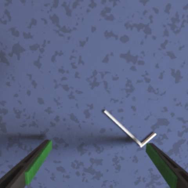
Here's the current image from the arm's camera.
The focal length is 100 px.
The picture puts the hex key at (128, 132) at a depth of 10 cm.
The surface at (61, 49) appears at a camera distance of 10 cm.
The Euclidean distance from the surface at (97, 104) to the hex key at (128, 132) measures 4 cm.
